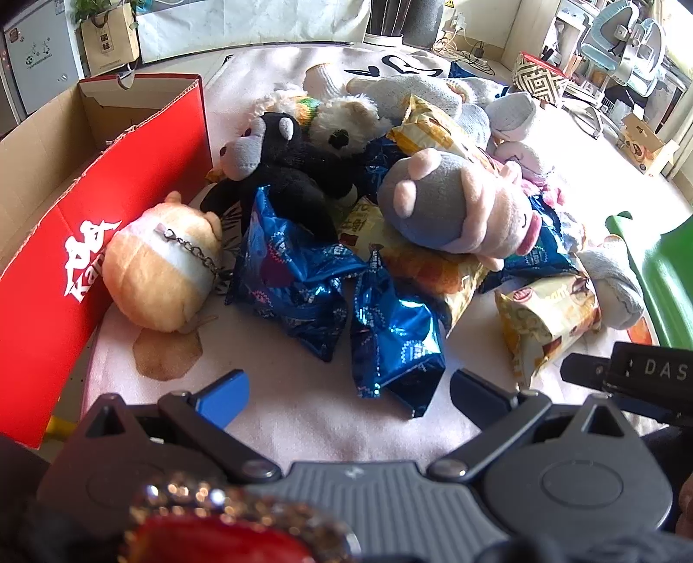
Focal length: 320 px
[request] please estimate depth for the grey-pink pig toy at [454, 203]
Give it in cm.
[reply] 16.6 cm
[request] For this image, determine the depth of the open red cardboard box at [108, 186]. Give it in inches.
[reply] 6.2 in
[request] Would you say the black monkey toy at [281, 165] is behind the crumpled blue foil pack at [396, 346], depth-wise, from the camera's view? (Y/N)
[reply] Y
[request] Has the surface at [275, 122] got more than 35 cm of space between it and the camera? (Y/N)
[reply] N
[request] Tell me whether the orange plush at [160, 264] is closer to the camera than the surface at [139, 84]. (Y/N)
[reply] Y
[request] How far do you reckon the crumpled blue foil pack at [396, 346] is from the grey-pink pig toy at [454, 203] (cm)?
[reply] 8.4 cm
